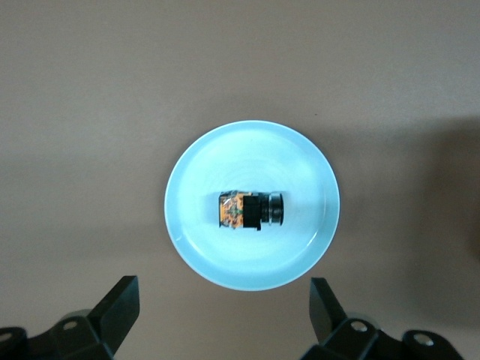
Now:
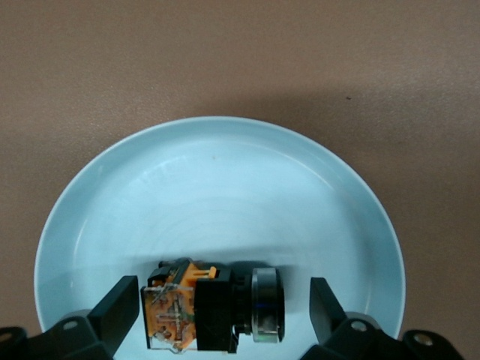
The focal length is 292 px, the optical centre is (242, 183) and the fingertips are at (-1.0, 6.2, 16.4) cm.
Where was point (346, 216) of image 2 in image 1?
[313, 169]
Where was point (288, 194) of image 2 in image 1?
[285, 159]
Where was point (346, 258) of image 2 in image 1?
[313, 190]
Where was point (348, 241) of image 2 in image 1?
[314, 182]
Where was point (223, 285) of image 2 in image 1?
[256, 197]
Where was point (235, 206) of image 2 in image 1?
[260, 164]
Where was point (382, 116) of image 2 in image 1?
[331, 123]
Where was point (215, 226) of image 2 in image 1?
[250, 173]
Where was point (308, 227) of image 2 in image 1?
[295, 175]
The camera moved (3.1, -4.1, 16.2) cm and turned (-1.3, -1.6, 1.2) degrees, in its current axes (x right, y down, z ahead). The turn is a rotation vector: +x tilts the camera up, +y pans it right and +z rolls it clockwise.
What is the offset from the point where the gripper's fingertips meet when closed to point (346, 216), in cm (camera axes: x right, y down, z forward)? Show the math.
Match in image 1: (313, 169)
Lens distortion: small
With the camera's turn undone = (313, 169) rotated by (1.3, 1.6, -1.2) degrees = (321, 161)
Disparity in y = 161 − 216 = -55 px
Pixels from centre = 161 − 183 = -22 px
Depth = (focal length × move down − pixels from centre × move ahead) / disparity = (292 × (-4.1) − (-22) × 16.2) / (-55) = (-1197.2 − (-356.4)) / (-55) = -840.8 / (-55) = 15.3 cm
Right of the camera = (x − centre x) × depth / focal length = (346 − 242) × 15.3 / 292 = 5.4 cm
Down from the camera = (y − centre y) × depth / focal length = (216 − 183) × 15.3 / 292 = 1.7 cm
Offset = (right, down, depth) − fingertips = (5.4, 1.7, 15.3) − (-1.0, 6.2, 16.4) = (6.4, -4.5, -1.1) cm
Would the fingertips close on that exact spot? no
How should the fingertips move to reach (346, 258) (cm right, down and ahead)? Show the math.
Match in image 1: (313, 190)
Lens distortion: small
With the camera's turn undone = (313, 190) rotated by (1.3, 1.6, -1.2) degrees = (322, 182)
Disparity in y = 182 − 258 = -76 px
Pixels from centre = 182 − 183 = -1 px
Depth = (focal length × move down − pixels from centre × move ahead) / disparity = (292 × (-4.1) − (-1) × 16.2) / (-76) = (-1197.2 − (-16.2)) / (-76) = -1181 / (-76) = 15.5 cm
Right of the camera = (x − centre x) × depth / focal length = (346 − 242) × 15.5 / 292 = 5.5 cm
Down from the camera = (y − centre y) × depth / focal length = (258 − 183) × 15.5 / 292 = 4.0 cm
Offset = (right, down, depth) − fingertips = (5.5, 4.0, 15.5) − (-1.0, 6.2, 16.4) = (6.5, -2.2, -0.9) cm
Would the fingertips close on that exact spot? no
